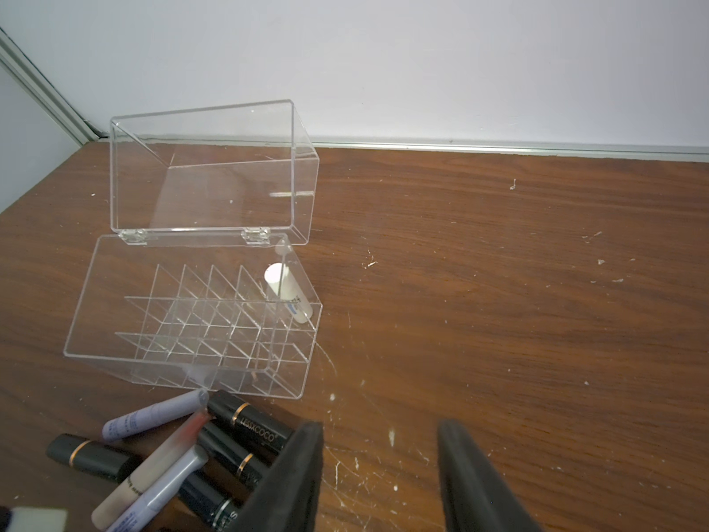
Of the spot at pixel column 401, row 460 and the spot at pixel column 208, row 56, the lower depth value goes to the spot at pixel column 401, row 460.
Relative to the camera, the spot at pixel column 523, row 158 sits at a depth of thirty-nine centimetres.
The distance from the camera to the spot at pixel column 571, row 44 is thirty-one centimetres.
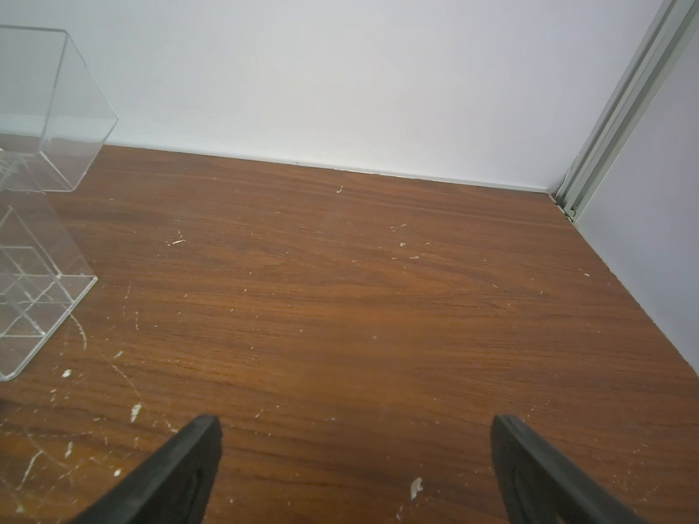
Of the spot at pixel column 469, row 77 and the spot at pixel column 105, row 282, the lower depth value goes to the spot at pixel column 105, row 282.
Relative to the camera, the spot at pixel column 659, row 167 sits at a depth of thirty-four centimetres.
The distance from the camera to the spot at pixel column 469, row 283 is twenty-nine centimetres.
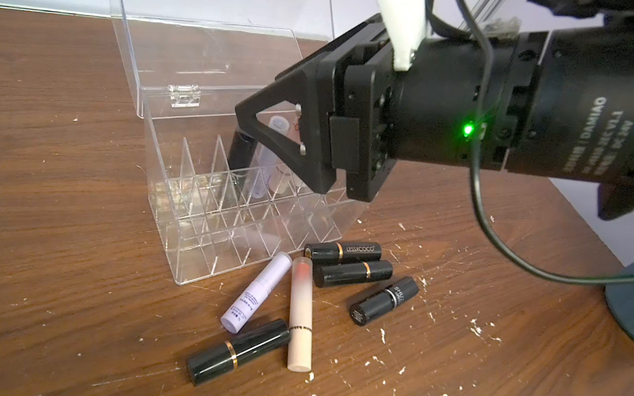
Of the spot at pixel column 35, row 344 and the spot at pixel column 501, row 356, the lower depth value goes to the spot at pixel column 35, row 344.
Relative to the camera, the spot at pixel column 619, row 164 sits at a depth of fourteen centimetres.
The distance from the camera to the spot at pixel column 375, row 251 is thirty-two centimetres.
